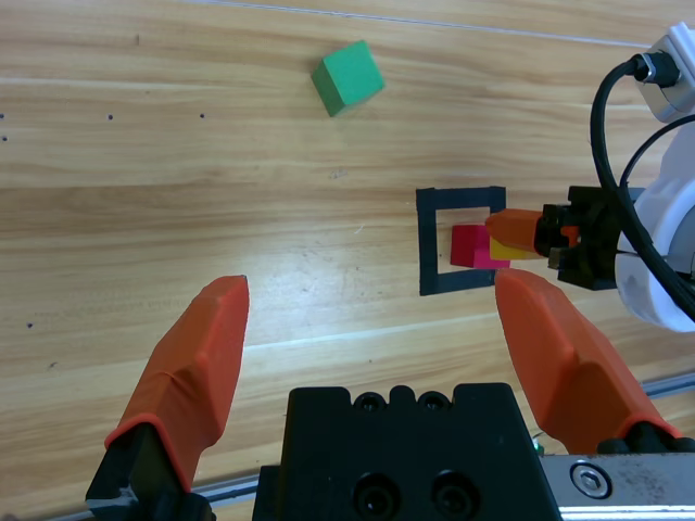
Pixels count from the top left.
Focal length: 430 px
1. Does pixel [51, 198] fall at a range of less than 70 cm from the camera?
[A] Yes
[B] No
A
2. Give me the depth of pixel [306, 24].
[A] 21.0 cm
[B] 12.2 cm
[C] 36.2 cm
C
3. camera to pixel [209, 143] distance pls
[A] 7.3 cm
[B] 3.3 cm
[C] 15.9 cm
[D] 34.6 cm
D
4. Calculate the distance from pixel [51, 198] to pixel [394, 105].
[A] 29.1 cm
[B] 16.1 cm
A
